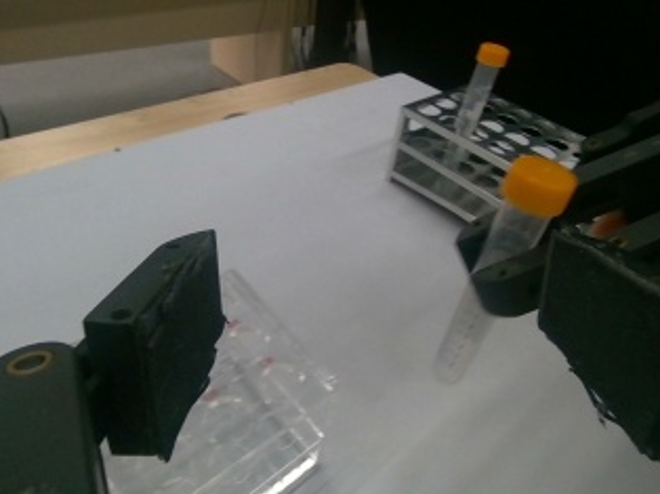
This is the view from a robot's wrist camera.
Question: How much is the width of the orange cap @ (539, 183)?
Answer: That'd be about 0.020 meters.

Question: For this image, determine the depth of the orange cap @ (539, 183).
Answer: Maybe 0.141 meters.

